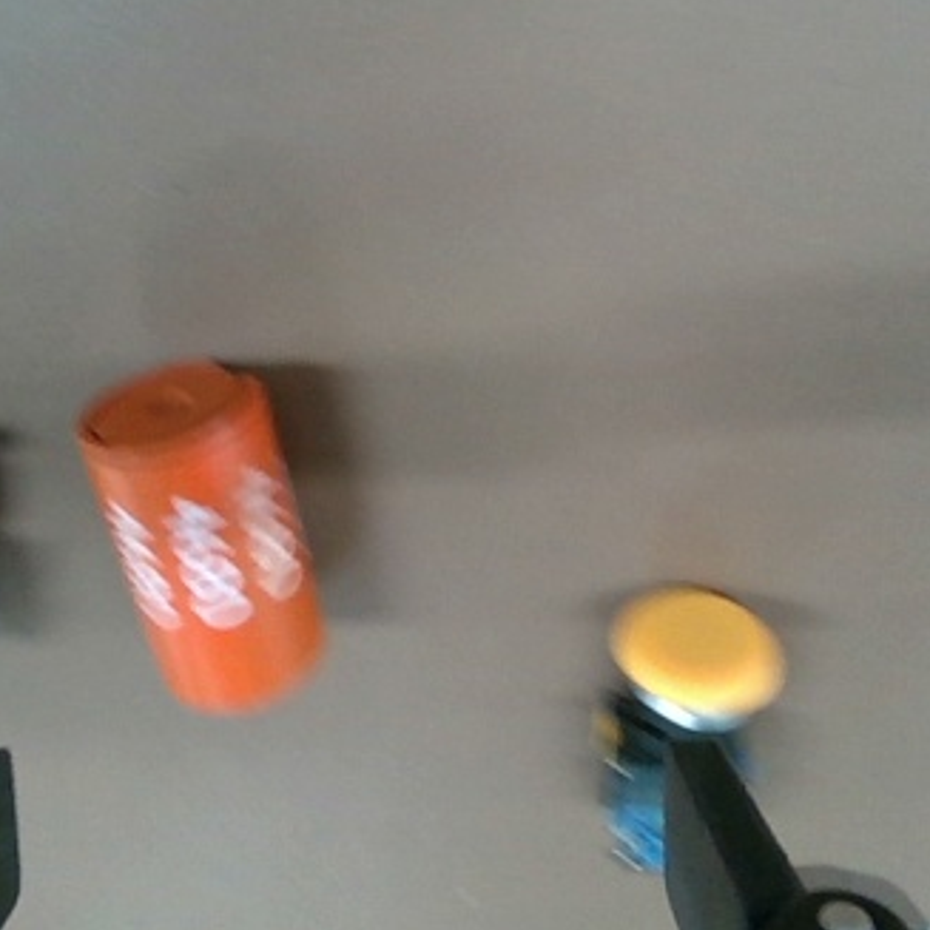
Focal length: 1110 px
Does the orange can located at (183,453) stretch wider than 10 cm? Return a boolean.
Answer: false
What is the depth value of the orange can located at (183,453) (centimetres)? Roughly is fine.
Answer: 25
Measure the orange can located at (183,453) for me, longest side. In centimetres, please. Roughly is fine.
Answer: 9
